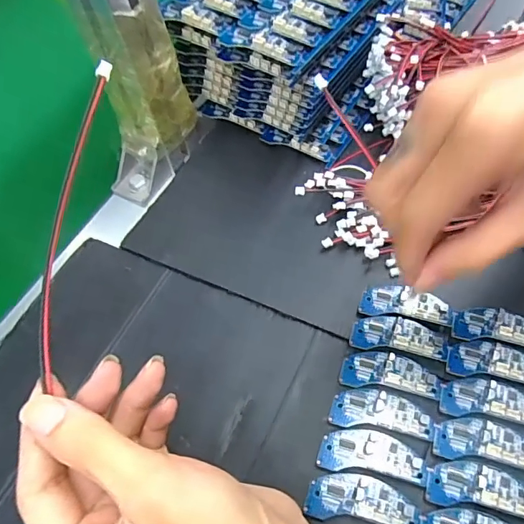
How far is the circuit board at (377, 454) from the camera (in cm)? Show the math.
Endpoints: (318, 450), (425, 467)
Physical span ≈ 6.5 cm
Span in the image = √((425 − 318)² + (467 − 450)²) = 108 px
Focal length ≈ 450 px
Distance = focal length × physical span ÷ span in the image = 450 × 6.5 ÷ 108 = 27.1 cm
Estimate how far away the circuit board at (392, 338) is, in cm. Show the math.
Endpoints: (351, 330), (448, 344)
Physical span ≈ 6.6 cm
Span in the image = √((448 − 351)² + (344 − 330)²) = 98 px
Distance = focal length × physical span ÷ span in the image = 450 × 6.6 ÷ 98 = 30.3 cm
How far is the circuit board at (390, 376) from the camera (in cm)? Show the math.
Endpoints: (341, 366), (441, 381)
Physical span ≈ 6.5 cm
Span in the image = √((441 − 341)² + (381 − 366)²) = 101 px
Distance = focal length × physical span ÷ span in the image = 450 × 6.5 ÷ 101 = 29.0 cm
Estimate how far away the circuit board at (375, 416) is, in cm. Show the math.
Endpoints: (331, 403), (433, 420)
Physical span ≈ 6.4 cm
Span in the image = √((433 − 331)² + (420 − 403)²) = 103 px
Distance = focal length × physical span ÷ span in the image = 450 × 6.4 ÷ 103 = 28.0 cm
